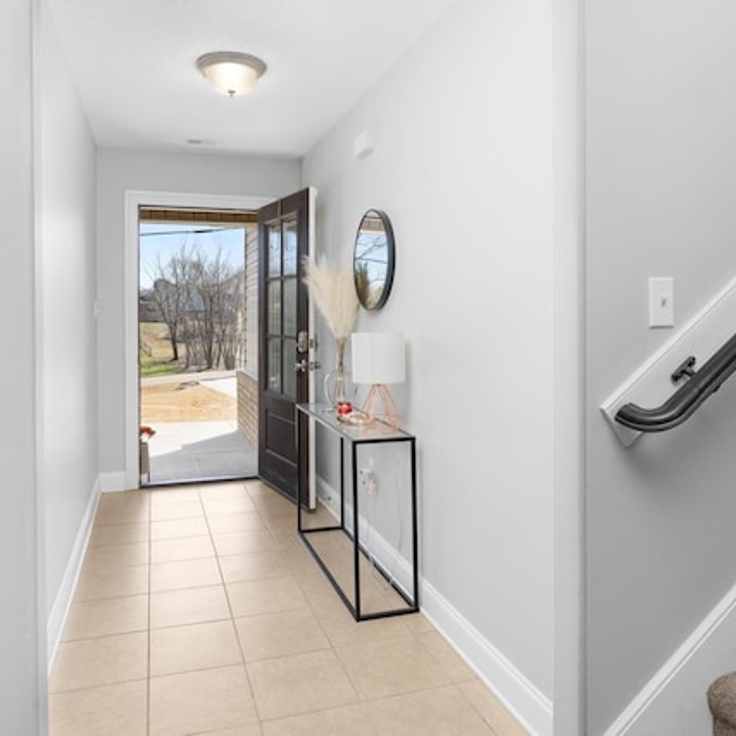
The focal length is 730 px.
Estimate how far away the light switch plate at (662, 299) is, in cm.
171.8
